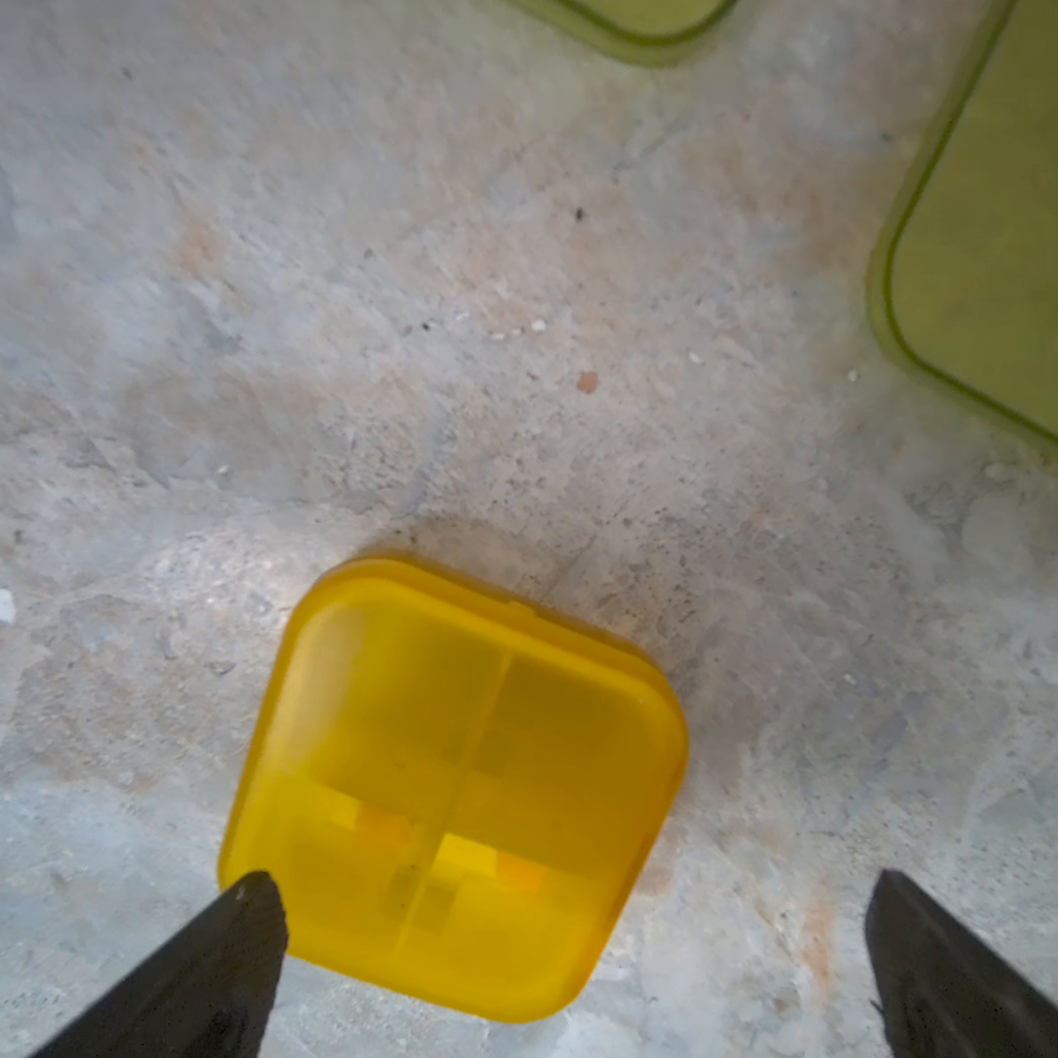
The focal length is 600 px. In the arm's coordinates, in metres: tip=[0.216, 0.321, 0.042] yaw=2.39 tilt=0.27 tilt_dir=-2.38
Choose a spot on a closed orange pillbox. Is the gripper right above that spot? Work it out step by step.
Closed orange pillbox: at (459, 784)
Where the gripper would land: (566, 848)
Gap right in the image: about -0.018 m
Gap up in the image: about 0.012 m
Image right, in the arm's axes = (cos(yaw), sin(yaw)) = (cos(2.39), sin(2.39)) = (-0.731, 0.683)
Image up, in the arm's axes = (-sin(yaw), cos(yaw)) = (-0.683, -0.731)
Move = gap right * image right + gap up * image up = -0.018 * (-0.731, 0.683) + 0.012 * (-0.683, -0.731) = (0.005, -0.021) m
Target = tip + move = (0.216, 0.321) + (0.005, -0.021) = (0.221, 0.300) m
Distance to move = sqrt(0.005^2 + (-0.021)^2) = 0.022 m
Lined up (within 0.02 m)? 0.022 >= 0.02, so no
